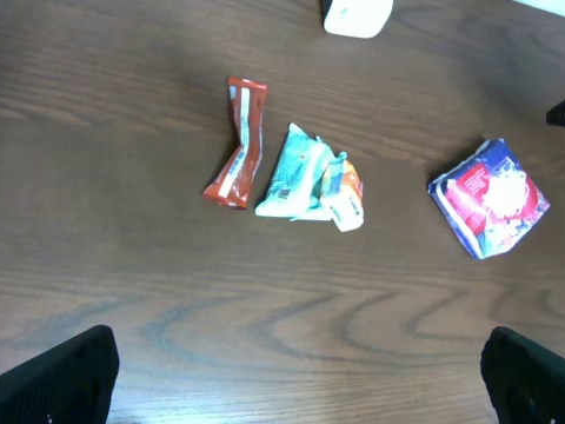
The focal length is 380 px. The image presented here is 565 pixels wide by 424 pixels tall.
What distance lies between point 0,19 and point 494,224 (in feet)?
2.049

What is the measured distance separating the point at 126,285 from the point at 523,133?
2.084 ft

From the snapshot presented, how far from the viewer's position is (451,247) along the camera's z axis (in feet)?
1.709

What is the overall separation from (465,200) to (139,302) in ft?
1.338

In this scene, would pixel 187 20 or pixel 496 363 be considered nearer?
pixel 496 363

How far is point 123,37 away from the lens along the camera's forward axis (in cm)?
45.3

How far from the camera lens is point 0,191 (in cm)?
38.1

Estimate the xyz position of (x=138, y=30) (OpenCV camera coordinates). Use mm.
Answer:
(-171, -216, 460)

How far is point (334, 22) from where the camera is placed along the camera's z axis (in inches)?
20.57

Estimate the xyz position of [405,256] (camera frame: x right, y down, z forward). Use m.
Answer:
(0.162, 0.058, 0.497)

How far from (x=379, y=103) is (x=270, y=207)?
0.785ft

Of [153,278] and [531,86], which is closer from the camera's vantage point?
[153,278]

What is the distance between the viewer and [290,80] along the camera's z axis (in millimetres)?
505

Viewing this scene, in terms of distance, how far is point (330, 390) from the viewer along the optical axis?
0.430m

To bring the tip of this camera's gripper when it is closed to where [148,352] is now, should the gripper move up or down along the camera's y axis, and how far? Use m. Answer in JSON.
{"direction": "down", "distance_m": 0.107}

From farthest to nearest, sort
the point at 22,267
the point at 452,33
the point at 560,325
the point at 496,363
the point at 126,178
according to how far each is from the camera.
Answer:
the point at 452,33 > the point at 560,325 > the point at 126,178 > the point at 22,267 > the point at 496,363

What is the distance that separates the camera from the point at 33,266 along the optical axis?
0.375 meters

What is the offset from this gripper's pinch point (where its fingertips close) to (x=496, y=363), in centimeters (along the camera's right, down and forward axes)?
(4.7, 0.2, -0.8)

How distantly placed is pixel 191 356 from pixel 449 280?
1.125 feet

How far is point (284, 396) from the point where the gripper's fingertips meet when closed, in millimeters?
360

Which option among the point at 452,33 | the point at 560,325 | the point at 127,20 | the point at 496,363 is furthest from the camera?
the point at 452,33

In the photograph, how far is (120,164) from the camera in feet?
1.375

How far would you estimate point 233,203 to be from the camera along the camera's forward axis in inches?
16.98

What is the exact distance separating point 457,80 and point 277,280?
43.6 cm

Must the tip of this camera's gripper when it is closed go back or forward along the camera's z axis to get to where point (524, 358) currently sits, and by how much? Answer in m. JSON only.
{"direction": "back", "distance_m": 0.019}

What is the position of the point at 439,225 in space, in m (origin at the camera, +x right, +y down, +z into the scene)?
(0.219, 0.019, 0.523)

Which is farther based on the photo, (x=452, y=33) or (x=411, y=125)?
(x=452, y=33)
